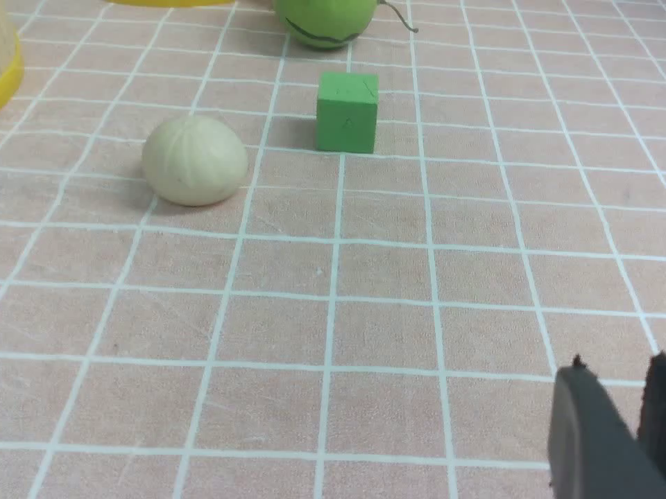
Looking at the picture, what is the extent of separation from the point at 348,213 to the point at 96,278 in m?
0.127

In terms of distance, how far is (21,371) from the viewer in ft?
0.844

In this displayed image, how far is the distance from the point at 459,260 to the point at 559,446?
0.225 metres

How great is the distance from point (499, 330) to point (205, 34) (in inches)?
13.29

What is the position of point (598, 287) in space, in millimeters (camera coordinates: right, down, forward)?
(129, 18, 299)

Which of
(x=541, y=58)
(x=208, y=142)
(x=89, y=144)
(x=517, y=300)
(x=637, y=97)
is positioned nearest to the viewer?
(x=517, y=300)

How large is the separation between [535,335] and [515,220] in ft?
0.264

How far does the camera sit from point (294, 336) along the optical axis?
27.3cm

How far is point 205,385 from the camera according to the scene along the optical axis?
25.3 cm

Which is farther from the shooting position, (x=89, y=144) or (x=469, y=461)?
(x=89, y=144)

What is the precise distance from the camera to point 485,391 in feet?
0.830

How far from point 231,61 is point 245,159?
0.153 meters

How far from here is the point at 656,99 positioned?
0.439 metres

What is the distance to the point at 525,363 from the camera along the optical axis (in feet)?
0.868

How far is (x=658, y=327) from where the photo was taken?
0.281 m

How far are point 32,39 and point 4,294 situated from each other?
0.262 meters

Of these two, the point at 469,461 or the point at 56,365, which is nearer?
the point at 469,461

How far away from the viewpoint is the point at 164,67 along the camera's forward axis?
449 millimetres

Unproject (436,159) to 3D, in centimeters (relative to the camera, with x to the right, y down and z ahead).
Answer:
(6.2, -5.5, 37.6)

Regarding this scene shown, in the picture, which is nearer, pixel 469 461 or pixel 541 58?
pixel 469 461

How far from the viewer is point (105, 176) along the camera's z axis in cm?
35.3

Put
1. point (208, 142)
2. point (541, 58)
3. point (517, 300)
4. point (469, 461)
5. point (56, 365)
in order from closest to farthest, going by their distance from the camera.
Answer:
1. point (469, 461)
2. point (56, 365)
3. point (517, 300)
4. point (208, 142)
5. point (541, 58)

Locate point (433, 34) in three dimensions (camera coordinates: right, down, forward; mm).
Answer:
(81, -173, 506)
